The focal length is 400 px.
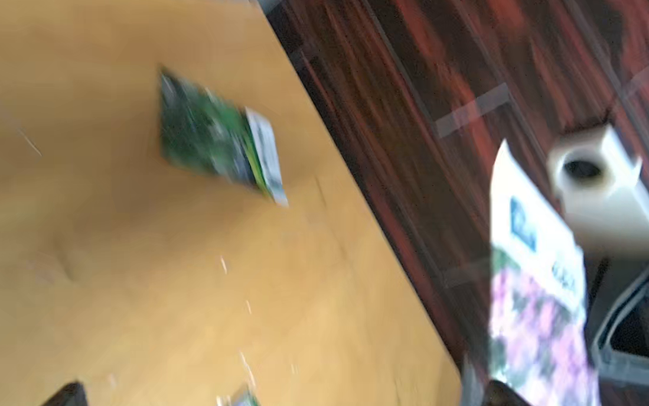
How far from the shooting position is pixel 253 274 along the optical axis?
16.04 inches

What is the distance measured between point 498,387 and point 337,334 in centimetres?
40.6

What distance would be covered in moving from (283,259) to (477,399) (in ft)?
1.579

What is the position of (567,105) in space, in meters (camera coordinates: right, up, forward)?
(0.332, 0.129, 0.593)

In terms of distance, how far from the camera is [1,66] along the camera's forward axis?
10.38 inches

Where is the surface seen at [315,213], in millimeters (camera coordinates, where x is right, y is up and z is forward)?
(-15, -12, 556)

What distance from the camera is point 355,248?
0.614 m

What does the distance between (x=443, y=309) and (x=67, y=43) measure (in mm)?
692

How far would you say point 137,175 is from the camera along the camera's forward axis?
332mm

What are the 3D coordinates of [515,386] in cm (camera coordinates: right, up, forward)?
(6.3, -5.7, 14.8)

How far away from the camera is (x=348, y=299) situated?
53.8cm

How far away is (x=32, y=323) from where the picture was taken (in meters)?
0.230

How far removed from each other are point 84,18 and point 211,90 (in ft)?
0.506

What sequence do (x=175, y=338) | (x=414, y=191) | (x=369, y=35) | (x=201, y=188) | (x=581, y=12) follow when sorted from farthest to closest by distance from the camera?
(x=414, y=191)
(x=369, y=35)
(x=581, y=12)
(x=201, y=188)
(x=175, y=338)

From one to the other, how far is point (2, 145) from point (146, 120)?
130 millimetres

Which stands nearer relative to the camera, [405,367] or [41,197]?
[41,197]

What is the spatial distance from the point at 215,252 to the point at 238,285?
0.039 m

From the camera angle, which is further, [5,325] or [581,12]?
[581,12]

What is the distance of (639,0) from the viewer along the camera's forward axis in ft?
1.718

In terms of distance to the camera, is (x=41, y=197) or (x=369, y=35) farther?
(x=369, y=35)

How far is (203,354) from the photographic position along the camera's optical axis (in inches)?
12.83

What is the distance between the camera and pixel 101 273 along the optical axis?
0.910 feet

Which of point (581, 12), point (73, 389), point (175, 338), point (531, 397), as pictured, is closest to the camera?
point (73, 389)
